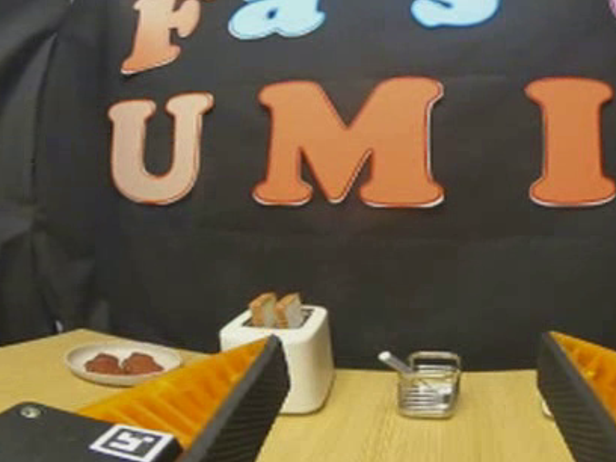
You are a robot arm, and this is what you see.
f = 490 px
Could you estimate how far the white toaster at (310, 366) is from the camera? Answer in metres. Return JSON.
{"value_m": 0.686}
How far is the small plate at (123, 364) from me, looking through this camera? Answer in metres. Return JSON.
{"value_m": 0.862}
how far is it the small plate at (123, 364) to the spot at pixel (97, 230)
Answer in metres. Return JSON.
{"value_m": 0.446}
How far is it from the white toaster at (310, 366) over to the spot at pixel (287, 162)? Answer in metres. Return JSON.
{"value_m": 0.481}
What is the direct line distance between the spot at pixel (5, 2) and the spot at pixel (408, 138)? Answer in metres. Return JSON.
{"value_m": 1.125}
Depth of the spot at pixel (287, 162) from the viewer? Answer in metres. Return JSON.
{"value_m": 0.980}
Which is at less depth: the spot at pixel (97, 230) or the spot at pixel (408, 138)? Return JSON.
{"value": "spot at pixel (408, 138)"}
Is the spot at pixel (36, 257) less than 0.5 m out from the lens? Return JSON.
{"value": false}
